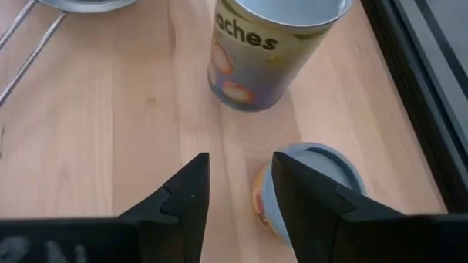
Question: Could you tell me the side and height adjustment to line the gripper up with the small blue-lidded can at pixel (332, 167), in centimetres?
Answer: right 6.2 centimeters, down 2.8 centimeters

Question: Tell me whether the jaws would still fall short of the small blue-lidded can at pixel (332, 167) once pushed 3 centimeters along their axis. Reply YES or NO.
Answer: YES

